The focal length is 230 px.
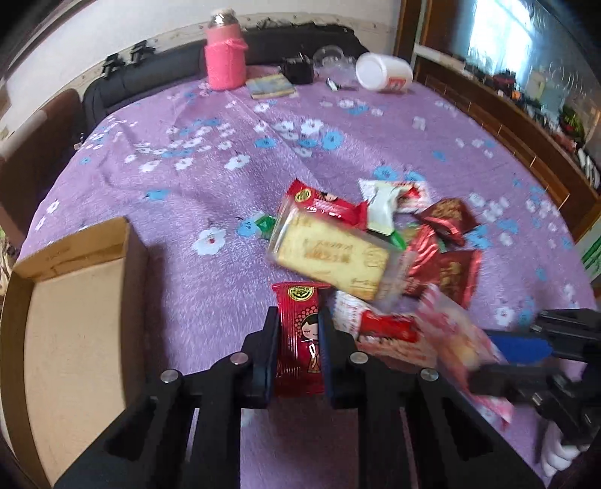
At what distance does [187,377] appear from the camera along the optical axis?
69 millimetres

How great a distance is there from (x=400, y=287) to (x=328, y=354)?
0.07 meters

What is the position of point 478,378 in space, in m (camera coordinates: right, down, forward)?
(0.077, 0.054, 0.065)

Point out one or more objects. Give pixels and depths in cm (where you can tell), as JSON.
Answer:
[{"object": "purple flowered cloth", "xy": [225, 158], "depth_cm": 21.8}, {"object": "clear glass", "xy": [332, 60]}, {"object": "pink-sleeved bottle", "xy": [225, 56]}, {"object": "tipped white cup", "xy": [382, 71], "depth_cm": 31.9}, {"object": "open cardboard box", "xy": [75, 301]}, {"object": "white-green wrapper", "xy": [381, 212], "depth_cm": 16.3}]

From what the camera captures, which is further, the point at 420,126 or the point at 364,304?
the point at 420,126

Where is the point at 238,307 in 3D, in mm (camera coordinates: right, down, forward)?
(-38, 34, 140)

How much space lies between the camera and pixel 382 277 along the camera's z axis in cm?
13.4

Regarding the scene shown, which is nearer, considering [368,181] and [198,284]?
[198,284]

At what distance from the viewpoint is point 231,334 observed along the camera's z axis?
0.13 m

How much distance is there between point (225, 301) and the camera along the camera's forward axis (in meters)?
0.14

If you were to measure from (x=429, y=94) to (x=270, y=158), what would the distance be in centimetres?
51.0

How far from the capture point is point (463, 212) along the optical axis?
0.16 meters

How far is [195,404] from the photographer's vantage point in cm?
6.3

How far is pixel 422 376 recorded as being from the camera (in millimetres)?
63

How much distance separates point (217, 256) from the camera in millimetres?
159

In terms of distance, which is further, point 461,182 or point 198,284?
point 461,182

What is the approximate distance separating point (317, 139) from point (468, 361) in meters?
0.25

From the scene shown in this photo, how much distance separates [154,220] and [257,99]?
0.921 ft
